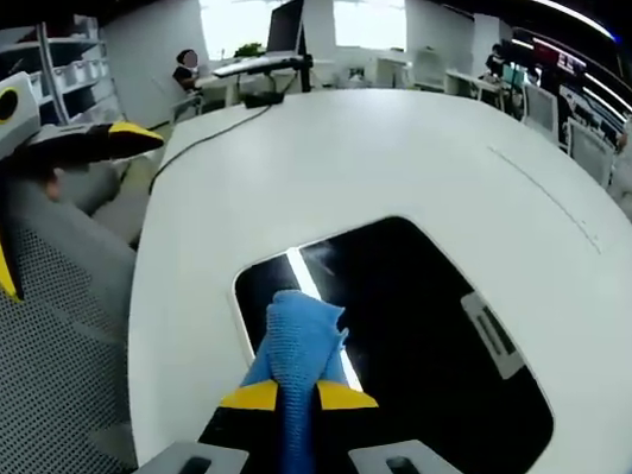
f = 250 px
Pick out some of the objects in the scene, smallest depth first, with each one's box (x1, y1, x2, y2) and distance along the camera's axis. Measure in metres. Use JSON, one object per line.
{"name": "white keyboard", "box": [213, 53, 305, 78], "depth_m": 0.549}
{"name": "white desk", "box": [195, 75, 254, 107], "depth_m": 1.480}
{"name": "gray mesh chair", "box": [170, 93, 204, 126], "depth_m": 1.800}

